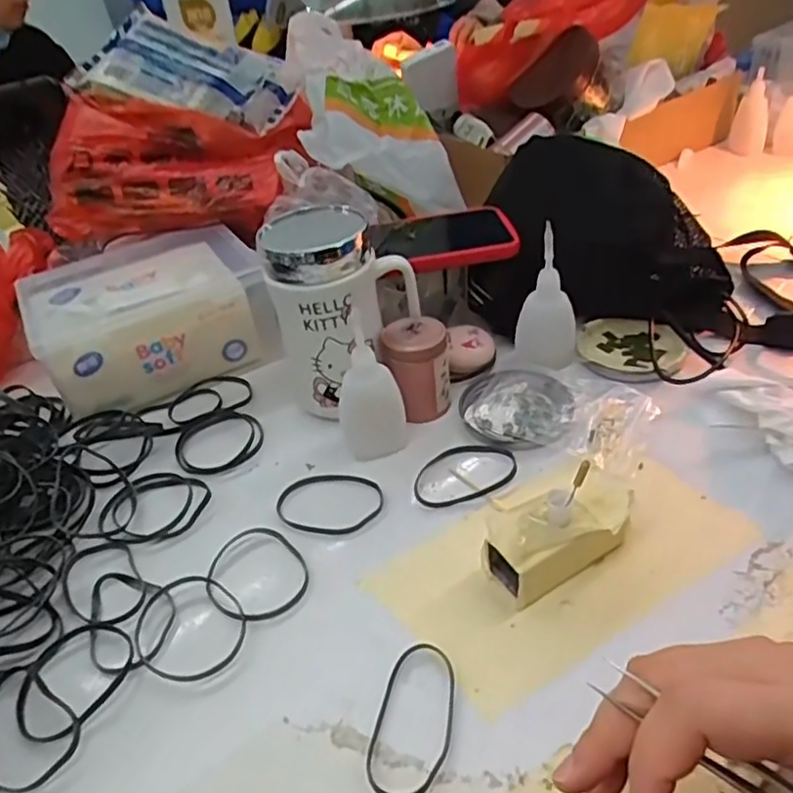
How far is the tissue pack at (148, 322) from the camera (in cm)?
57.1
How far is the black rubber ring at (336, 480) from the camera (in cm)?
43.5
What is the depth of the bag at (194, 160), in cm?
60.5
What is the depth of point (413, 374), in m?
0.467
